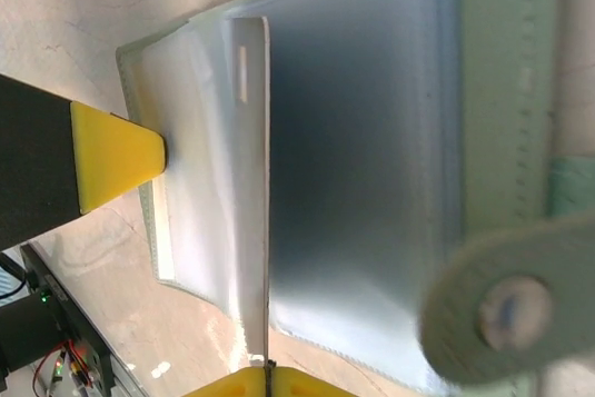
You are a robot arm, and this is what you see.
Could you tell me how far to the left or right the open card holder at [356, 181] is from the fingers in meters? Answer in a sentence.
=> It comes to 0.021 m to the right.
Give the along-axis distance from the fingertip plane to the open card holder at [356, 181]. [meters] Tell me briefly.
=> Looks like 0.030 m.
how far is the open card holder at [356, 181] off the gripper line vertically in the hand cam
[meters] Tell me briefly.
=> Roughly 0.036 m up.
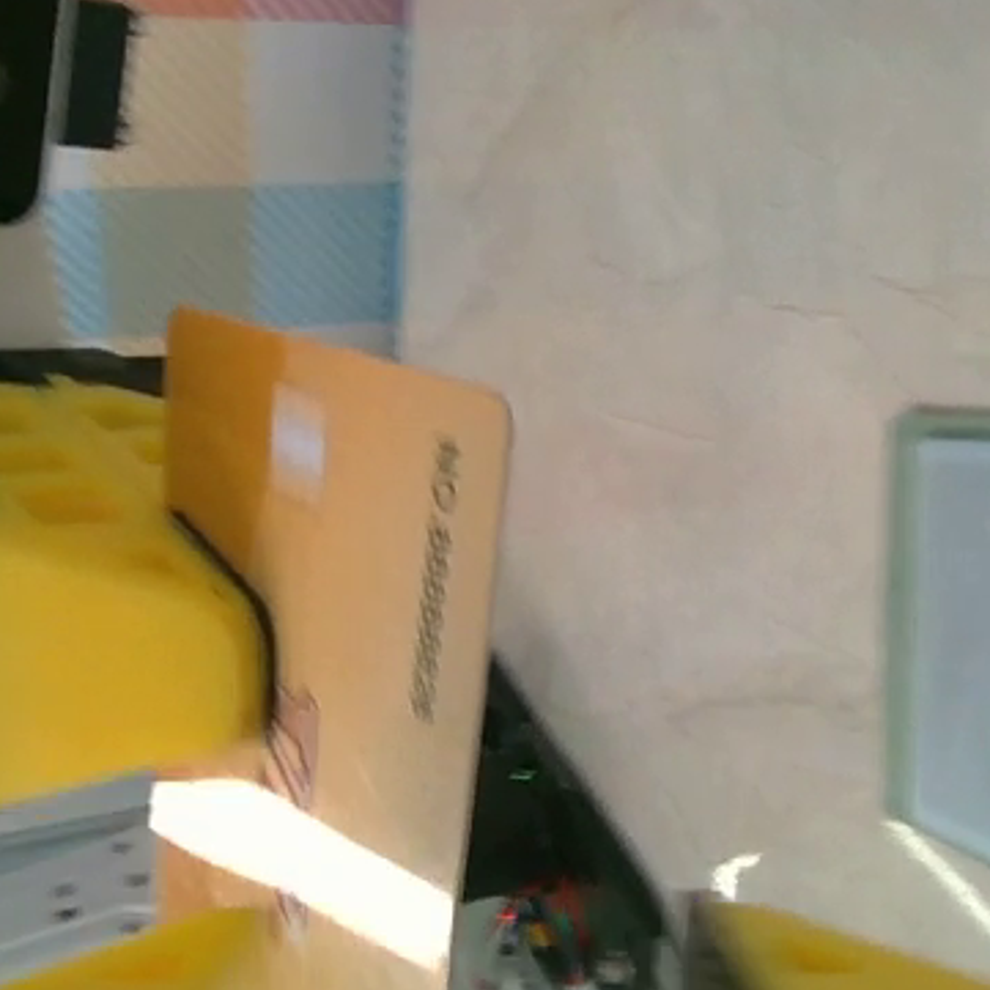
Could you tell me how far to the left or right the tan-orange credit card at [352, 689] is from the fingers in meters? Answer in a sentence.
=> It comes to 0.012 m to the left.
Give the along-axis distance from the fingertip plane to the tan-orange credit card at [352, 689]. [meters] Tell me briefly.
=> Looks like 0.019 m.
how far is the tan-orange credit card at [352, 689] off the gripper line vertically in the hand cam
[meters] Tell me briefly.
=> Roughly 0.015 m up.
